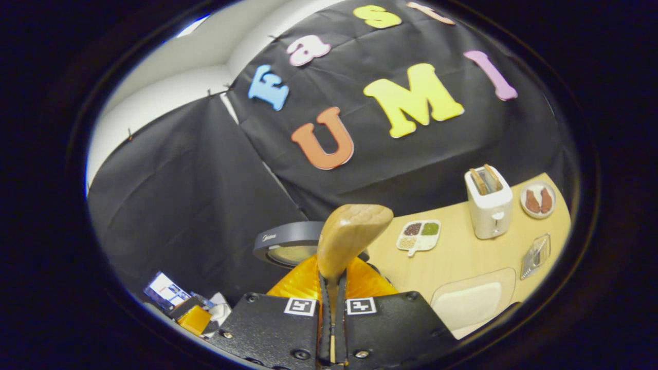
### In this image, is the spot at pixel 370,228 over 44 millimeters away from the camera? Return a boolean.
True

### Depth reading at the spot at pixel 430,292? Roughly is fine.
311 millimeters.

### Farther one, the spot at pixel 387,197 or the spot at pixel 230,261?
The spot at pixel 230,261.

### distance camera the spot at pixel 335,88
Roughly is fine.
638 millimeters.

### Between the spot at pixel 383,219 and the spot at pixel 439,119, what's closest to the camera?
The spot at pixel 383,219.

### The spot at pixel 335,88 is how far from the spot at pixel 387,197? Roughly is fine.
653 millimeters.

